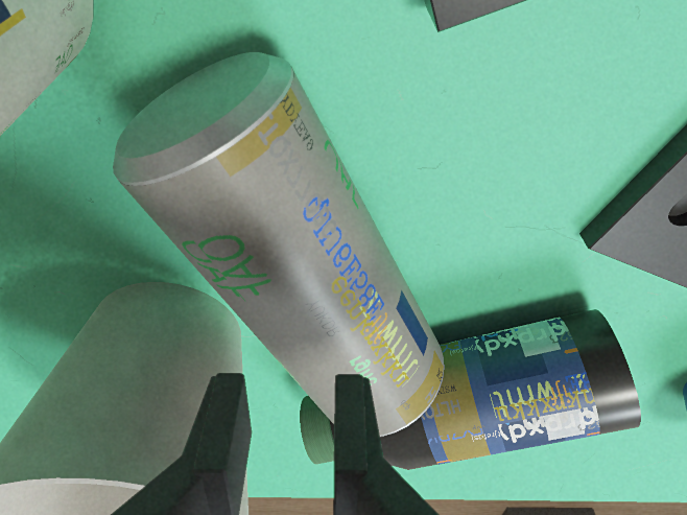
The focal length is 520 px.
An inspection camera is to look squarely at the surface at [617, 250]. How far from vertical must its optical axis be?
0°
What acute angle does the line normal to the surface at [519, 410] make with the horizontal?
52°
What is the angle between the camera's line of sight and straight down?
43°
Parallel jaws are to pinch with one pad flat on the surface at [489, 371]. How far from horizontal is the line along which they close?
13°
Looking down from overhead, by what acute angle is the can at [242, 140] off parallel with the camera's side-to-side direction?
66°
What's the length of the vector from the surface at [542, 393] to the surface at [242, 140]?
151 millimetres
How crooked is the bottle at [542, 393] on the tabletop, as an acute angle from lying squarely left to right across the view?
19°
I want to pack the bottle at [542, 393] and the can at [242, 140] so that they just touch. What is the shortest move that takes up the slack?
5 millimetres
